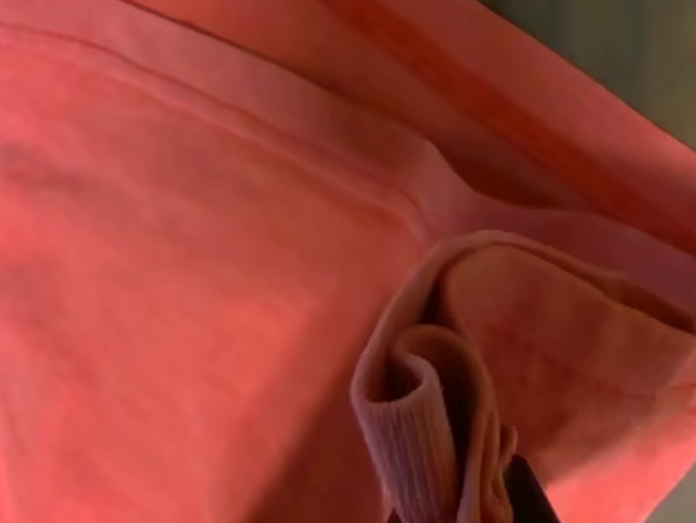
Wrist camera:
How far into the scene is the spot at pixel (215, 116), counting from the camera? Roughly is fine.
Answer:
16cm
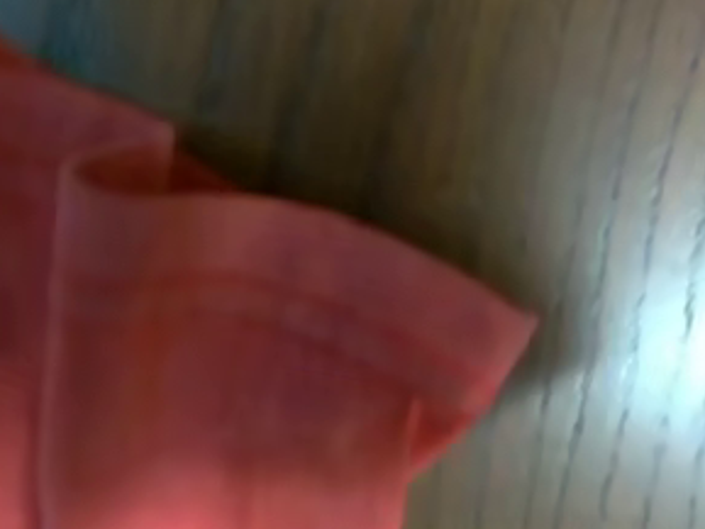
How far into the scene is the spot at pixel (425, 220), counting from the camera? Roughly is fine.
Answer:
12cm
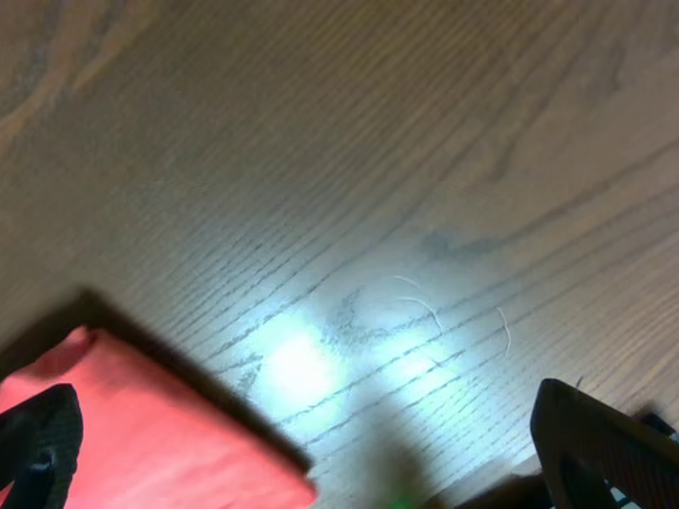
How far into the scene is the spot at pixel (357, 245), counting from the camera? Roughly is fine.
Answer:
27cm
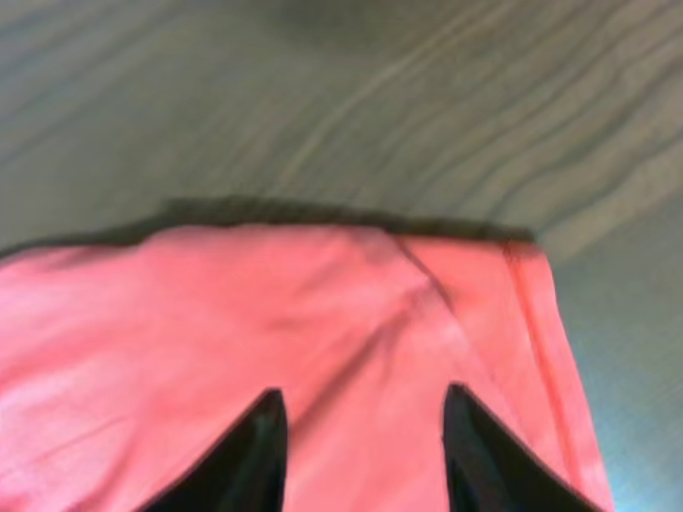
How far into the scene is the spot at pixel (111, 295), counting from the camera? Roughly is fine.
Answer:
24cm
